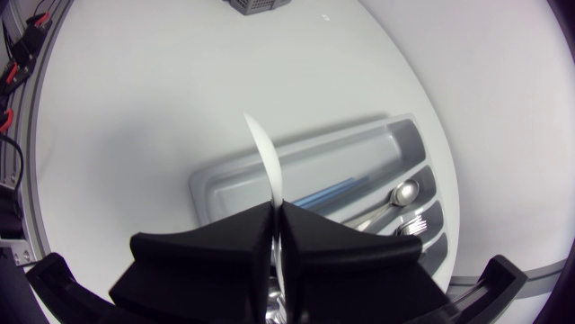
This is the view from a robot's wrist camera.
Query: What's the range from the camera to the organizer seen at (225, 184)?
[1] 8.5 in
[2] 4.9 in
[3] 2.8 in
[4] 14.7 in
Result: [1] 8.5 in
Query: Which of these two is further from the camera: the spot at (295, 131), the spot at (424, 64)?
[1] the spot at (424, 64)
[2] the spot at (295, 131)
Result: [1] the spot at (424, 64)
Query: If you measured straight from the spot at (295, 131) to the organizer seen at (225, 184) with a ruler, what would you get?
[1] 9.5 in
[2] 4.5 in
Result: [2] 4.5 in
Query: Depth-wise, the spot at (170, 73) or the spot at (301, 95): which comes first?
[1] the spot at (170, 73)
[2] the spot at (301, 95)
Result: [1] the spot at (170, 73)
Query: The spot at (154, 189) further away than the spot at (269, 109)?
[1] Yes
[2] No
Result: [2] No
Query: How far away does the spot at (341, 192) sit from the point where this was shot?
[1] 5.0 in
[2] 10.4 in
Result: [2] 10.4 in
